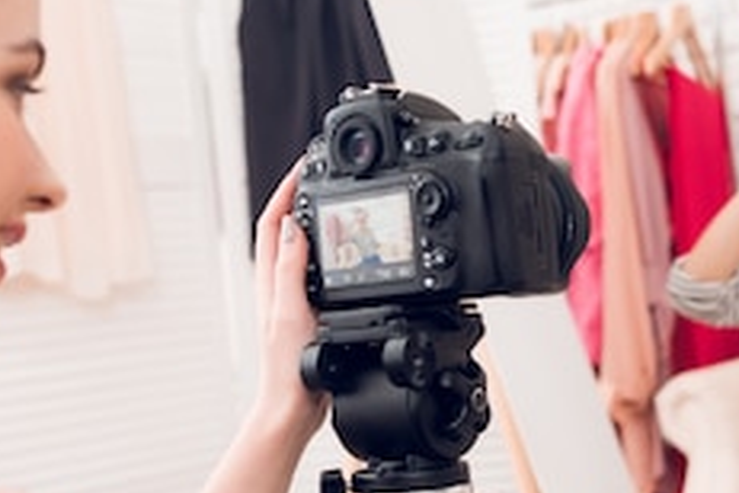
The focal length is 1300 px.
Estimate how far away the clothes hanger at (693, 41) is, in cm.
299.9
